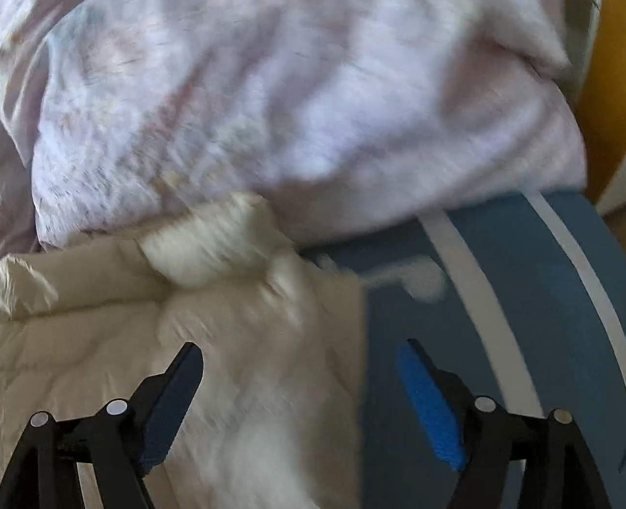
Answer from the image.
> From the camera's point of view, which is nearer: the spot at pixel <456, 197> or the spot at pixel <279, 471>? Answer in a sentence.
The spot at pixel <279, 471> sits closer.
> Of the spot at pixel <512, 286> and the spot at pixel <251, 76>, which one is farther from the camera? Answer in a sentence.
My answer is the spot at pixel <512, 286>.
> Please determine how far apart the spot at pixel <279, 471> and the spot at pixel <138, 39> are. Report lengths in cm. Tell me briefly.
Just about 21cm.
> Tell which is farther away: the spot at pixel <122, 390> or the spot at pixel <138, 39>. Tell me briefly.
Looks like the spot at pixel <122, 390>.
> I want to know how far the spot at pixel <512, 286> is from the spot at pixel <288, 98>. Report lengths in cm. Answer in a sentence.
I'd say 17cm.
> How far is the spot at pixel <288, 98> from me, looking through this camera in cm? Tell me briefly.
About 14cm.
